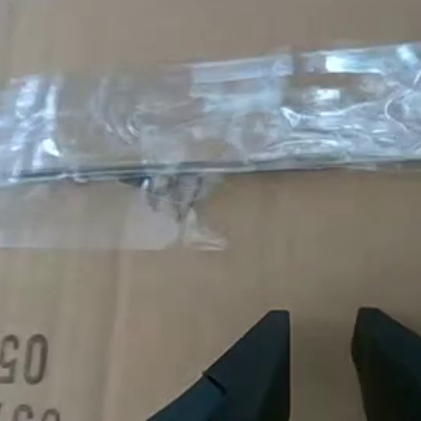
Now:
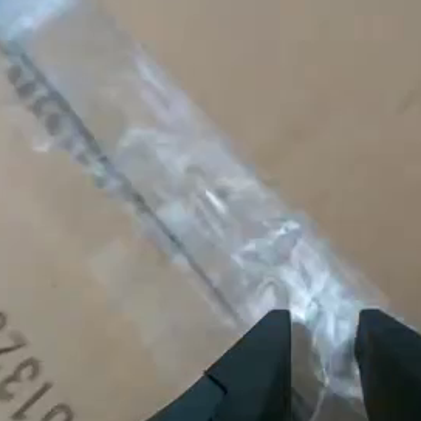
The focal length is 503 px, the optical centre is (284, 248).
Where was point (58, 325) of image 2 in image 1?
out of view
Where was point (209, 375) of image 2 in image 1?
on the gripper
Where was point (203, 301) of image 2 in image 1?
out of view
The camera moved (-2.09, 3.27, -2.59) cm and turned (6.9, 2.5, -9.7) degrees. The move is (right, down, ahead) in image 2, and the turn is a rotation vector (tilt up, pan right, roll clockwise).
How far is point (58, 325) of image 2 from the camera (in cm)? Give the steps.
Match in image 1: out of view, so can't triangulate
Depth ≈ 13.8 cm
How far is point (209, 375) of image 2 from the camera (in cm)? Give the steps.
Match in image 1: it moves with the camera, so can't triangulate
Depth ≈ 7.3 cm
